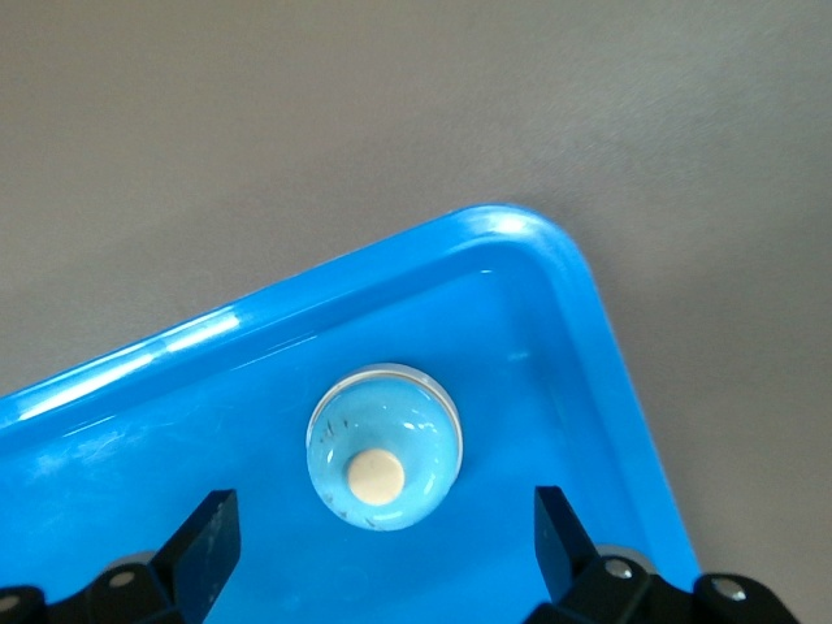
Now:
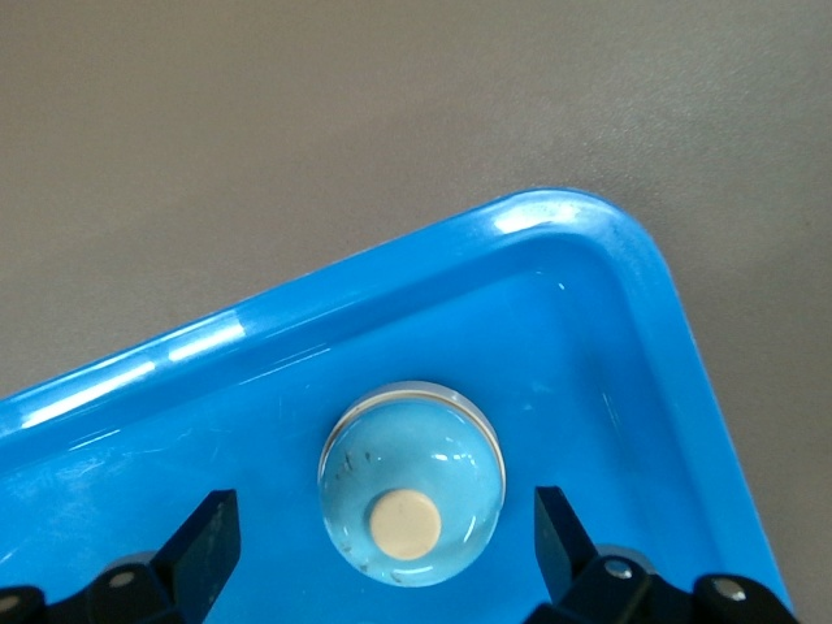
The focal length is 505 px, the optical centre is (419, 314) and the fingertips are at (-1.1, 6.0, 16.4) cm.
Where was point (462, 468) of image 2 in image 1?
[425, 434]
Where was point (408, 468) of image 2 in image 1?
[378, 432]
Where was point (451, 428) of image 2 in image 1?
[416, 401]
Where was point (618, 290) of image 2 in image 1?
[549, 288]
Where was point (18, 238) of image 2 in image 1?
[46, 243]
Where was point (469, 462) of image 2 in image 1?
[432, 430]
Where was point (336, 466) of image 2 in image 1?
[320, 432]
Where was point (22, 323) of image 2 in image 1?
[51, 316]
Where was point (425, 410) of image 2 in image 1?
[395, 386]
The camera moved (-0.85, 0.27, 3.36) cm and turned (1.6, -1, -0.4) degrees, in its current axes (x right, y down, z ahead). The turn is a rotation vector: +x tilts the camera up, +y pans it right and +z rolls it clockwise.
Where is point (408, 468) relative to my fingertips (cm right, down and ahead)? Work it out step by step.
In image 1: (378, 432)
Lens distortion: small
With the camera's turn undone = (378, 432) rotated by (-1.6, 1, 0.4) degrees = (386, 447)
Disparity in x = 386 - 408 = -22 px
Pixels from centre = 386 - 419 = -33 px
Depth = (focal length * move right - pixels from centre * move ahead) / disparity = (505 * (-0.85) - (-33) * 3.36) / (-22) = (-429.25 - (-110.88)) / (-22) = -318.37 / (-22) = 14.5 cm
Right of the camera = (x - centre x) * depth / focal length = (408 - 419) * 14.5 / 505 = -0.3 cm
Down from the camera = (y - centre y) * depth / focal length = (468 - 314) * 14.5 / 505 = 4.4 cm
Offset = (right, down, depth) - fingertips = (-0.3, 4.4, 14.5) - (-1.1, 6.0, 16.4) = (0.8, -1.6, -1.9) cm
Between the fingers? maybe
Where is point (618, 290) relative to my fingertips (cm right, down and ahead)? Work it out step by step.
In image 1: (549, 288)
Lens distortion: small
With the camera's turn undone = (549, 288) rotated by (-1.6, 1, 0.4) degrees = (558, 303)
Disparity in x = 558 - 618 = -60 px
Pixels from centre = 558 - 419 = 139 px
Depth = (focal length * move right - pixels from centre * move ahead) / disparity = (505 * (-0.85) - 139 * 3.36) / (-60) = (-429.25 - 467.04) / (-60) = -896.29 / (-60) = 14.9 cm
Right of the camera = (x - centre x) * depth / focal length = (618 - 419) * 14.9 / 505 = 5.9 cm
Down from the camera = (y - centre y) * depth / focal length = (290 - 314) * 14.9 / 505 = -0.7 cm
Offset = (right, down, depth) - fingertips = (5.9, -0.7, 14.9) - (-1.1, 6.0, 16.4) = (7.0, -6.7, -1.5) cm
Between the fingers? no
